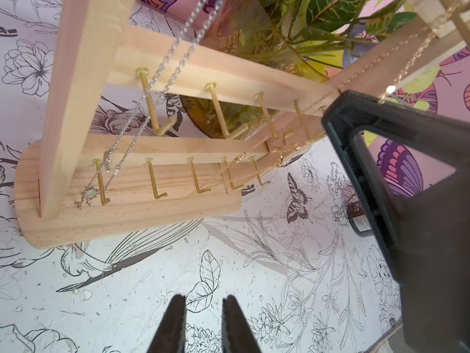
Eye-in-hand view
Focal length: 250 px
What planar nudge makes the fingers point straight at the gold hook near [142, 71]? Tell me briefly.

About 1.1 inches left and 2.9 inches up.

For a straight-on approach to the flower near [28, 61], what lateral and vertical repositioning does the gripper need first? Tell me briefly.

7.3 inches left and 2.5 inches up to line up with the flower near [28, 61].

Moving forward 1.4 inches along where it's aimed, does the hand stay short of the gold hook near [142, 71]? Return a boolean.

True

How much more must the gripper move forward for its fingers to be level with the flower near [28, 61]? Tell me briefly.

8.6 inches ahead.

